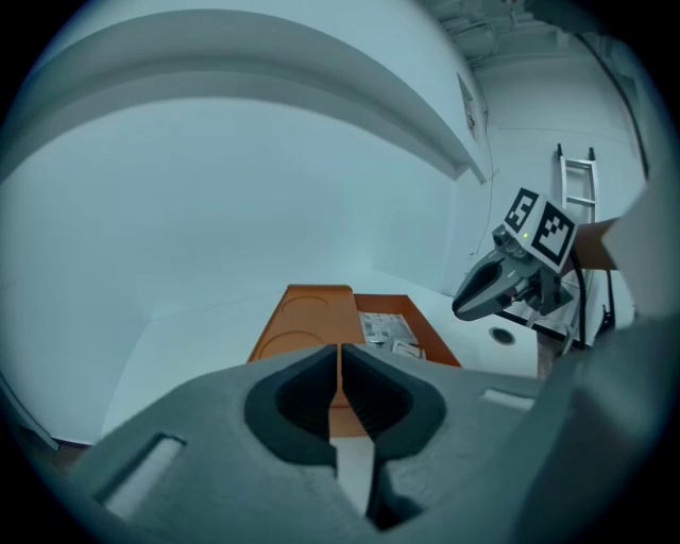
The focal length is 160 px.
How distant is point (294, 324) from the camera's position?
0.776 ft

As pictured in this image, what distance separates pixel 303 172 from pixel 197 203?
0.911 feet

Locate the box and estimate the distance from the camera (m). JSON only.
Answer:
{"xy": [308, 324], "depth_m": 0.240}

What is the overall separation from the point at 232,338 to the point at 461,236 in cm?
159.6

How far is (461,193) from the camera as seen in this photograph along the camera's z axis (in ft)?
3.252

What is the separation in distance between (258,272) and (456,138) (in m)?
1.113

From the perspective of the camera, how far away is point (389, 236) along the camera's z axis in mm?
674

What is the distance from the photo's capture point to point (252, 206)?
0.349 m

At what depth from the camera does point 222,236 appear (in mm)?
330

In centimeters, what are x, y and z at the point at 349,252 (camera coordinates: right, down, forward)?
(2.9, -6.4, 57.1)

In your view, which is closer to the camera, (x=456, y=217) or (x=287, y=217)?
(x=287, y=217)

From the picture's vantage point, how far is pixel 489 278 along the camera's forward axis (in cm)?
19.4

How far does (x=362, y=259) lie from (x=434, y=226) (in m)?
0.622

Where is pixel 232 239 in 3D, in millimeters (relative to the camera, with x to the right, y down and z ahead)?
(-267, -75, 346)

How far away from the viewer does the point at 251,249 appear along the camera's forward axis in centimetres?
38.2

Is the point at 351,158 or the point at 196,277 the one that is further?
the point at 351,158

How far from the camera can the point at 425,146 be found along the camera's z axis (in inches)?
26.48

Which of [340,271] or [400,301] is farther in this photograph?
[340,271]
